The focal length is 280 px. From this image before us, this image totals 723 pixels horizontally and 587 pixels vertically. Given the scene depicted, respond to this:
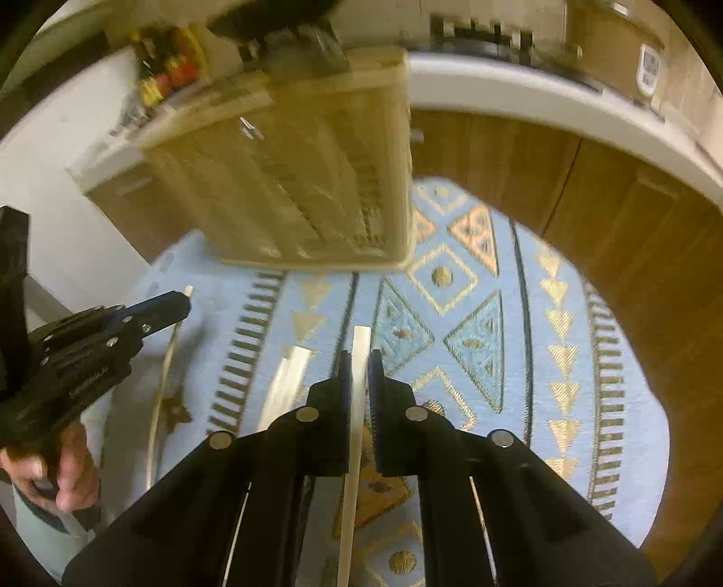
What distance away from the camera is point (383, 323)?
0.194 meters

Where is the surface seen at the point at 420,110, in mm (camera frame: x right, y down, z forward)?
(72, -218, 275)

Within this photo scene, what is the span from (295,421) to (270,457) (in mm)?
17

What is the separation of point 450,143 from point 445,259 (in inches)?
8.00

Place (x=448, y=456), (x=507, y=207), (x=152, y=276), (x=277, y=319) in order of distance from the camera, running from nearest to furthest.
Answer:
(x=448, y=456)
(x=277, y=319)
(x=152, y=276)
(x=507, y=207)

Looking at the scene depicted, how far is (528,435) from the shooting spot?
13.8 centimetres

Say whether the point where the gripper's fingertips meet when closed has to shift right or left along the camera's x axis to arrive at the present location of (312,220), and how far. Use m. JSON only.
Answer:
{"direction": "left", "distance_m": 0.033}

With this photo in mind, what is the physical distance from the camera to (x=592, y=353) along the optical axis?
15.1 centimetres

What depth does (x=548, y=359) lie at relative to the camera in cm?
15.8

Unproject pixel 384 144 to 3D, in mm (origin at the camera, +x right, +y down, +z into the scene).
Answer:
(12, -74, 124)

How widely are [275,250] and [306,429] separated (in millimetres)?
174

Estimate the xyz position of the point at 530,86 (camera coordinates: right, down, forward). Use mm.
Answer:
(194, -235, 204)

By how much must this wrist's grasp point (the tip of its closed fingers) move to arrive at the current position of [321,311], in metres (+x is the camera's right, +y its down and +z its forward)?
(-0.030, -0.024, 0.077)

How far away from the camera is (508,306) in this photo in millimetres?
183

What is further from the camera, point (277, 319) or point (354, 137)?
point (277, 319)

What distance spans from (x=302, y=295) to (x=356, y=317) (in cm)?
4.9

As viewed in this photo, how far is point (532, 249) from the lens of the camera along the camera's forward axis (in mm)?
206

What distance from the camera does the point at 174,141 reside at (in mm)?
125

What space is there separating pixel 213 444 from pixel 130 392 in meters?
0.231

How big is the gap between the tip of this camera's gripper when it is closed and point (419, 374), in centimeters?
5.8

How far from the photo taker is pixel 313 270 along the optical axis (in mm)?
227

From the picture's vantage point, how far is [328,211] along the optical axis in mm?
173

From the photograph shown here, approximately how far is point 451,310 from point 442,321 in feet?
0.036

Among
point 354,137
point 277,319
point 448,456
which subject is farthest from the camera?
point 277,319

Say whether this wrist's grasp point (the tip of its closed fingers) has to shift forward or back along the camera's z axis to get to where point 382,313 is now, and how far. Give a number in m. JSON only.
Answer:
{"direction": "forward", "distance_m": 0.068}

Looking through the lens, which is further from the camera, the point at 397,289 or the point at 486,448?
the point at 397,289

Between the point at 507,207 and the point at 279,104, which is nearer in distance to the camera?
the point at 279,104
